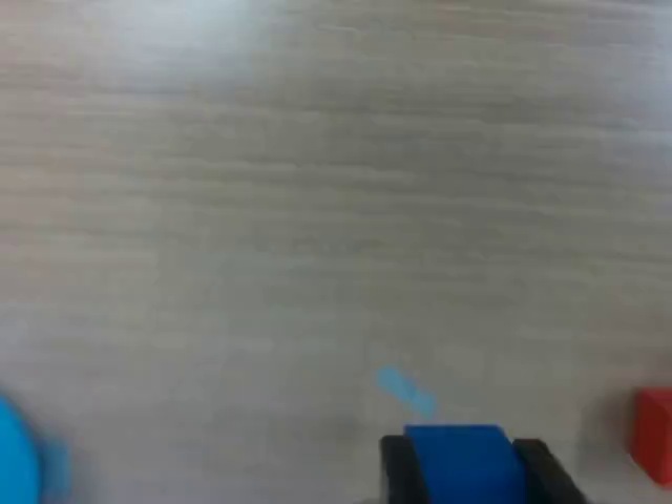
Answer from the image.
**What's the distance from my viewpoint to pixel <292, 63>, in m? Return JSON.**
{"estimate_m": 0.195}

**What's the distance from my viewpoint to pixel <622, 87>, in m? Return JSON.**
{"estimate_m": 0.195}

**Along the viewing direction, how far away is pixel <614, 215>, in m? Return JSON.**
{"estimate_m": 0.205}

